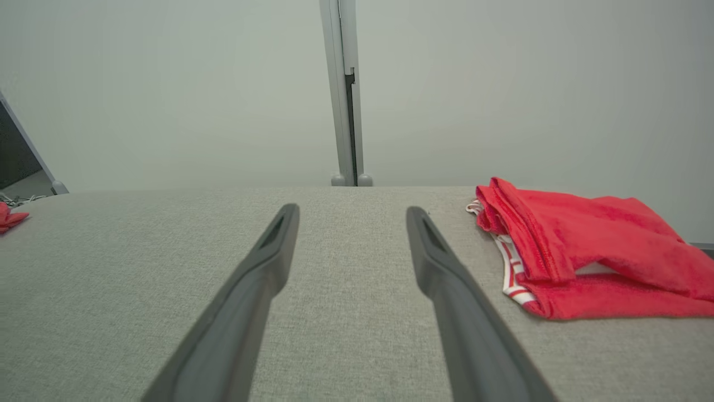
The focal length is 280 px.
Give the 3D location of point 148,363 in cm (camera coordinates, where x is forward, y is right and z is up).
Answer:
(19.5, -15.6, -12.4)

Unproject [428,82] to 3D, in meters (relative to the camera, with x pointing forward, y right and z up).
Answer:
(0.582, 0.155, 0.249)

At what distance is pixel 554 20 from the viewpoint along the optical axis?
0.494 meters

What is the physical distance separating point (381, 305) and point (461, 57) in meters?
0.532

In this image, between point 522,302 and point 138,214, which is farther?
point 138,214

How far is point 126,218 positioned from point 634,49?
936mm

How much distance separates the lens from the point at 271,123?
67.5 centimetres

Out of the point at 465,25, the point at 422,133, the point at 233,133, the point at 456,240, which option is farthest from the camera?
the point at 233,133

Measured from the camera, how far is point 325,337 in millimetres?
205

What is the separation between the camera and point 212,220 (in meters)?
0.358

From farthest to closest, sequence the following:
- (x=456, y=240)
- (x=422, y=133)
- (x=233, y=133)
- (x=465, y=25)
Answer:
(x=233, y=133)
(x=422, y=133)
(x=465, y=25)
(x=456, y=240)

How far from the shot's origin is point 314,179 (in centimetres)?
73.7

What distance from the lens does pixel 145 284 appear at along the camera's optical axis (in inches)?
10.29

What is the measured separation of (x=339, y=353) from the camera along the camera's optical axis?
0.641 feet

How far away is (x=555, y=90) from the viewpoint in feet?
1.817

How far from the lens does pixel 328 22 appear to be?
55.3cm

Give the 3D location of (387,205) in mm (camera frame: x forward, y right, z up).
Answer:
(368, 43, -11)

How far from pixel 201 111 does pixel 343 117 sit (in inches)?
14.33

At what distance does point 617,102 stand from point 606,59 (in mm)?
97

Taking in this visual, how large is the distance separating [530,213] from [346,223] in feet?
0.644

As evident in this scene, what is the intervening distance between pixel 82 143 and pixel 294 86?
0.701 metres

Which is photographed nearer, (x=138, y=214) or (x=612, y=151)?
(x=138, y=214)

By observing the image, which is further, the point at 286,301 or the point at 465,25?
the point at 465,25
